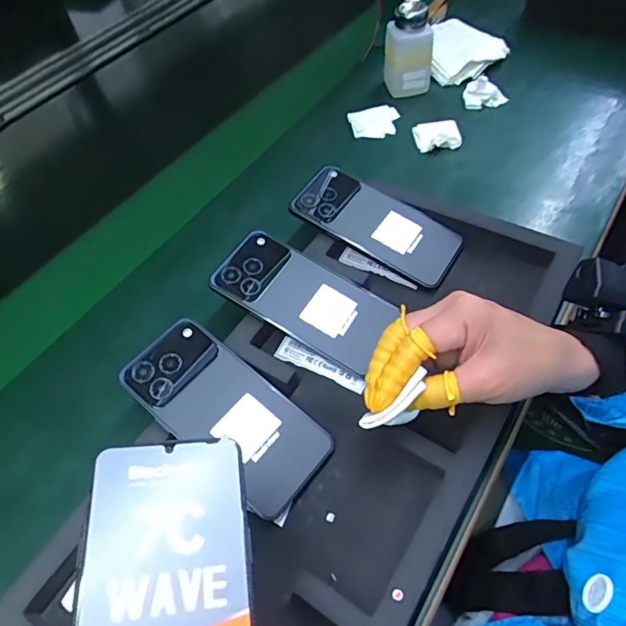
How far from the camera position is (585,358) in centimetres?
31.0

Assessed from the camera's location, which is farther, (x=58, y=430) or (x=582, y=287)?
(x=58, y=430)

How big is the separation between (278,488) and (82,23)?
4.270 ft

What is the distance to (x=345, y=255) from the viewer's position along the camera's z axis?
1.566ft

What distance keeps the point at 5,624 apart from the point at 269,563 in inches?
6.46

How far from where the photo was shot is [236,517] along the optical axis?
0.788 ft

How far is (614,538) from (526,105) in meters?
0.521

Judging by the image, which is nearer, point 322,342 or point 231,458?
point 231,458

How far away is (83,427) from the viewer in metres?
0.415

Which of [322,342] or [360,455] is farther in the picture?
[322,342]

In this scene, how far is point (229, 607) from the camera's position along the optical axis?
0.708 feet

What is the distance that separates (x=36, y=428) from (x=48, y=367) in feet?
0.185

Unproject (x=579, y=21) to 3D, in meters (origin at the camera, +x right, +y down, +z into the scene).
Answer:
(0.358, -0.391, 0.652)

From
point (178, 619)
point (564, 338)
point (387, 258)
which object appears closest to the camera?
point (178, 619)

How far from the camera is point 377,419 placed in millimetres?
305

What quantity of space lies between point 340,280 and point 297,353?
77 millimetres

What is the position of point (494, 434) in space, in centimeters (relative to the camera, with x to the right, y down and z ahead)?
(13.1, 8.8, 35.1)

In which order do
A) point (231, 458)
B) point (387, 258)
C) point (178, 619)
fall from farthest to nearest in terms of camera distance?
point (387, 258) → point (231, 458) → point (178, 619)

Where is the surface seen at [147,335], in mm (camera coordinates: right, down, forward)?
(-153, 21, 449)

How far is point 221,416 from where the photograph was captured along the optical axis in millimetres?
368

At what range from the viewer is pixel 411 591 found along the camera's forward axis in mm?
291

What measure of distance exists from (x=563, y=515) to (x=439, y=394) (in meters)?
0.255

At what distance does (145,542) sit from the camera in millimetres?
225
